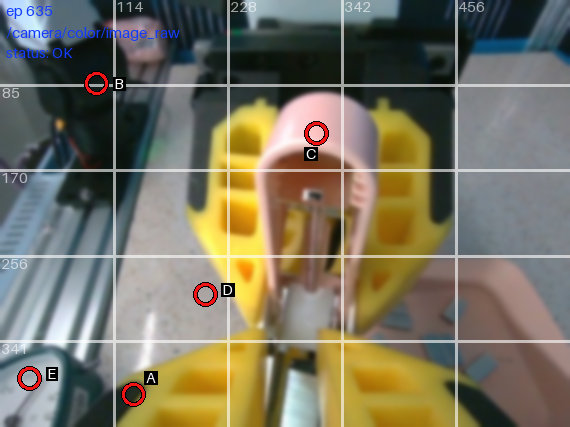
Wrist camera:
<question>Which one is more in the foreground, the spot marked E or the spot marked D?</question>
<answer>spot marked E</answer>
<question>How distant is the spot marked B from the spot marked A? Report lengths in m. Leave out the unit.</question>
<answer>0.372</answer>
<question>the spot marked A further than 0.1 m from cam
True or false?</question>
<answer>False.</answer>
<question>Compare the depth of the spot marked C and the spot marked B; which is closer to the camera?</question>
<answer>spot marked C</answer>
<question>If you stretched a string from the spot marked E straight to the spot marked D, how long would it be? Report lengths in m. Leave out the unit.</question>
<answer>0.137</answer>
